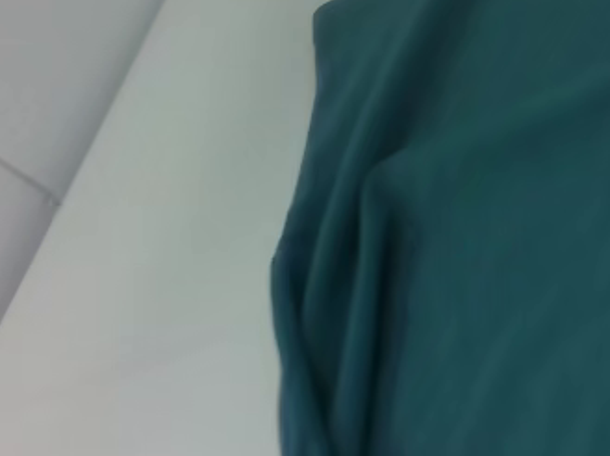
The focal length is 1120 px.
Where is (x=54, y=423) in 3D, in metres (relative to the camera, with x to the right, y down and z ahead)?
(-0.147, 0.116, 0.697)

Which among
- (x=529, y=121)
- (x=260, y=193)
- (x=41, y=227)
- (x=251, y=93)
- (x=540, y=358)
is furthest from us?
(x=41, y=227)

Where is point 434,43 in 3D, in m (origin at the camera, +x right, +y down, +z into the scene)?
(0.066, -0.094, 0.566)

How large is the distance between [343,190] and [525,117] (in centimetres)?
9.8

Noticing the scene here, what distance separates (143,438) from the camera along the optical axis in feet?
1.945

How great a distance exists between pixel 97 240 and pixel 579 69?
1.514 ft

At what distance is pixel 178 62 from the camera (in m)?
0.934

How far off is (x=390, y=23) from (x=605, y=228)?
259 millimetres

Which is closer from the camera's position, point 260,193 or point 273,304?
point 273,304

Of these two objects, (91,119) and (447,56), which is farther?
(91,119)

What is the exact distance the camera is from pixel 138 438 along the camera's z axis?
59.9 cm

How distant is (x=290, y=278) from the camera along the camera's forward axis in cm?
52.0

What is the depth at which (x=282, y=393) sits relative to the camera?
46.4 cm

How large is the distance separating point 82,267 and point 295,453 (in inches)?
16.55

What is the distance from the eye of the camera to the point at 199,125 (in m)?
0.809

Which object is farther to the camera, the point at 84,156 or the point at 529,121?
the point at 84,156

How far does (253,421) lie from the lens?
518 mm

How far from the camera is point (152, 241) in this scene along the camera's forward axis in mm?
744

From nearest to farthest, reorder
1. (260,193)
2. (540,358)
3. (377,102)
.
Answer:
(540,358) < (377,102) < (260,193)

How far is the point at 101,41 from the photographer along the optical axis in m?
1.054

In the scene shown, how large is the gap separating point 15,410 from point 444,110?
38.1 cm

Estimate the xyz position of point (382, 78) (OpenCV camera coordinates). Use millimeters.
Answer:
(39, -75, 562)

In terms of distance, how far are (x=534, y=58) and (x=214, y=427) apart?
228mm
